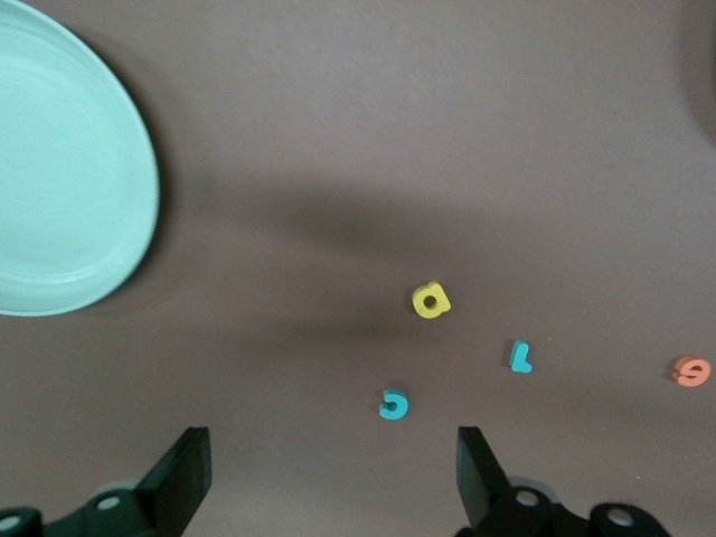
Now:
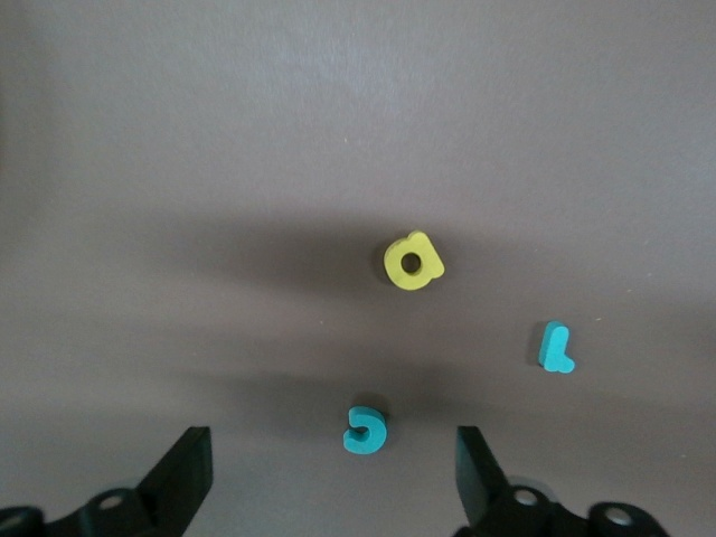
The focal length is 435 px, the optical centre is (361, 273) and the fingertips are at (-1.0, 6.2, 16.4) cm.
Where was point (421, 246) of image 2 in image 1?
[436, 292]
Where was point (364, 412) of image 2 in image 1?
[394, 392]
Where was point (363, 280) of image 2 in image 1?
[398, 310]
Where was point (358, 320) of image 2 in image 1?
[393, 335]
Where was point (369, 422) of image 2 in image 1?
[397, 399]
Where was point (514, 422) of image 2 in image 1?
[491, 403]
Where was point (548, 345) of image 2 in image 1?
[515, 354]
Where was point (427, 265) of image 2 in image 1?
[440, 303]
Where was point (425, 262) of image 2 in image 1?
[439, 301]
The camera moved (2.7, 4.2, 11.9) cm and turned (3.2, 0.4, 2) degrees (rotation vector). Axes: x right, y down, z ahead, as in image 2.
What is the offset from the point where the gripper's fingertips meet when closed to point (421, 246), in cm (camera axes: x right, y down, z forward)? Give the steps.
In image 1: (436, 292)
Lens distortion: small
With the camera's turn undone = (436, 292) rotated by (-3.2, -0.4, -2) degrees = (434, 314)
Parallax in y = 314 - 246 = 68 px
Pixels from centre = 314 - 273 = 41 px
Depth = (focal length * move down - pixels from centre * move ahead) / parallax = (435 * 4.2 - 41 * 11.9) / 68 = (1827 - 487.9) / 68 = 1339.1 / 68 = 19.7 cm
Right of the camera = (x - centre x) * depth / focal length = (421 - 361) * 19.7 / 435 = 2.7 cm
Down from the camera = (y - centre y) * depth / focal length = (246 - 273) * 19.7 / 435 = -1.2 cm
Offset = (right, down, depth) - fingertips = (2.7, -1.2, 19.7) - (-1.0, 6.2, 16.4) = (3.7, -7.4, 3.3) cm
Between the fingers? no
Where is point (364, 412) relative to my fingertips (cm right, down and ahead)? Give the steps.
In image 1: (394, 392)
Lens distortion: small
With the camera's turn undone = (394, 392) rotated by (-3.2, -0.4, -2) degrees = (396, 417)
Parallax in x = 396 - 364 = 32 px
Pixels from centre = 396 - 361 = 35 px
Depth = (focal length * move right - pixels from centre * move ahead) / parallax = (435 * 2.7 - 35 * 11.9) / 32 = (1174.5 - 416.5) / 32 = 758 / 32 = 23.7 cm
Right of the camera = (x - centre x) * depth / focal length = (364 - 361) * 23.7 / 435 = 0.2 cm
Down from the camera = (y - centre y) * depth / focal length = (412 - 273) * 23.7 / 435 = 7.6 cm
Offset = (right, down, depth) - fingertips = (0.2, 7.6, 23.7) - (-1.0, 6.2, 16.4) = (1.2, 1.4, 7.3) cm
Between the fingers? no
